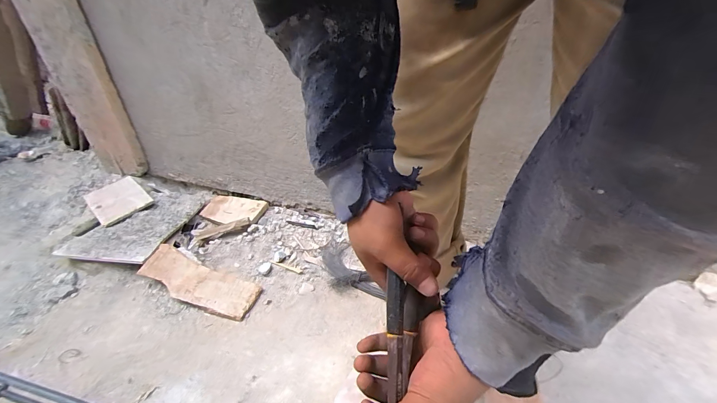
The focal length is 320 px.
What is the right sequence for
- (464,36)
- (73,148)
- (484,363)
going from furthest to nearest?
1. (73,148)
2. (464,36)
3. (484,363)

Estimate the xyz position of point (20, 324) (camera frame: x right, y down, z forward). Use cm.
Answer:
(-67.3, 24.5, 64.2)

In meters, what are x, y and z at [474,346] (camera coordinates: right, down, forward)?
(0.080, 0.100, 0.223)

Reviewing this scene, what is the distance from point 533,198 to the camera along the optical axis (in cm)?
19.1

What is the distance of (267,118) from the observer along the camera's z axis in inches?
31.77

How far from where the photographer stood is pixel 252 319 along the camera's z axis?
651 millimetres

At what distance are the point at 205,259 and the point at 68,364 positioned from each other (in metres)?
0.298

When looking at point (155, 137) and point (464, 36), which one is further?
point (155, 137)

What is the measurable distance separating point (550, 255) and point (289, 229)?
76.5 cm

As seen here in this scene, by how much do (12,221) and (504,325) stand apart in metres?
1.272

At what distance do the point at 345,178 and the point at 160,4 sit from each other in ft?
2.475

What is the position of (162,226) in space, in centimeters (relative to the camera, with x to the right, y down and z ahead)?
(-50.3, 6.5, 83.0)

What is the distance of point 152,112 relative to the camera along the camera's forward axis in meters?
0.911

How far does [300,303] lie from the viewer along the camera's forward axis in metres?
0.680

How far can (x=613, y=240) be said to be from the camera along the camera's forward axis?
155 millimetres

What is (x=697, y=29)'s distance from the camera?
0.114 meters

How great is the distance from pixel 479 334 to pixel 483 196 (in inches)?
23.56

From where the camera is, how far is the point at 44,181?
3.452ft

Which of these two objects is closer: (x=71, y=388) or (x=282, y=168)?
(x=71, y=388)

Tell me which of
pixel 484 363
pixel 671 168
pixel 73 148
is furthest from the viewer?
pixel 73 148

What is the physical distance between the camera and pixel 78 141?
1180 millimetres

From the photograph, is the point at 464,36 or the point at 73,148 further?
the point at 73,148

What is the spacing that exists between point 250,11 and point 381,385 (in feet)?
2.343
